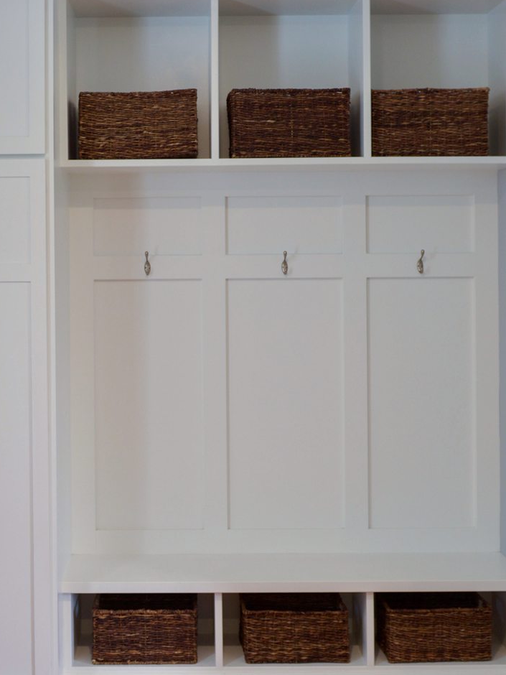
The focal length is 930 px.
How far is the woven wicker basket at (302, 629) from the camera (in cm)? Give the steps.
Endpoints: (239, 629), (350, 630)
True size: about 37.0 cm
Size in the image = sqrt((350 - 239)^2 + (630 - 629)^2) = 111 px
Depth = focal length * true size / size in the image = 930 * 37.0 / 111 = 310.0 cm
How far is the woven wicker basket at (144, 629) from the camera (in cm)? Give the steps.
Endpoints: (91, 629), (197, 629)
True size: about 35.5 cm
Size in the image = 197 - 91 = 106 px
Depth = focal length * true size / size in the image = 930 * 35.5 / 106 = 311.5 cm
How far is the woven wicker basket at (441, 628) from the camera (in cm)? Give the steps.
Endpoints: (375, 628), (492, 628)
True size: about 39.0 cm
Size in the image = 492 - 375 = 117 px
Depth = focal length * true size / size in the image = 930 * 39.0 / 117 = 310.0 cm
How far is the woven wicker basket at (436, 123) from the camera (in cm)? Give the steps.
Endpoints: (371, 123), (488, 122)
True size: about 39.4 cm
Size in the image = sqrt((488 - 371)^2 + (123 - 122)^2) = 117 px
Depth = focal length * true size / size in the image = 930 * 39.4 / 117 = 313.2 cm
